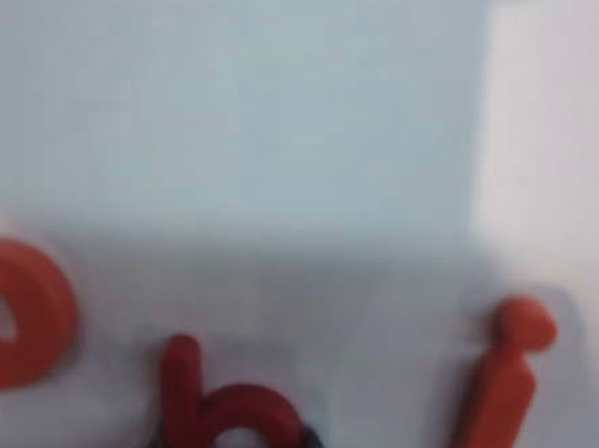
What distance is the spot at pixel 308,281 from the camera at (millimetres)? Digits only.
94
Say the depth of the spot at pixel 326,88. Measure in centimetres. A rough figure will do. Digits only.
9
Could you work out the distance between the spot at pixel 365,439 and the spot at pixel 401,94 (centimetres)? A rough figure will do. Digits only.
6
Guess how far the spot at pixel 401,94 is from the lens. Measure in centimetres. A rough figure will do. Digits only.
9
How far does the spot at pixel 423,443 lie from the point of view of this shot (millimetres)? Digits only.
102
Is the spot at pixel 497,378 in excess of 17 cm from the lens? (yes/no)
no
